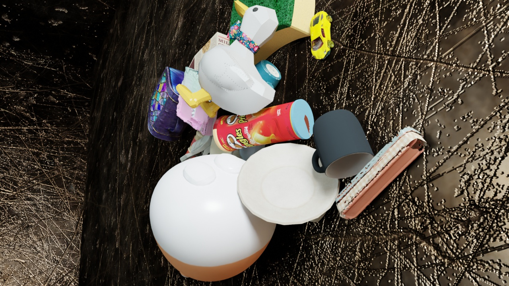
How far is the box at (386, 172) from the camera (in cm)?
57.9
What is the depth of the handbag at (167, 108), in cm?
125.9
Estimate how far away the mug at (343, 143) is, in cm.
64.3
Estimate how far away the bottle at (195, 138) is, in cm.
116.0
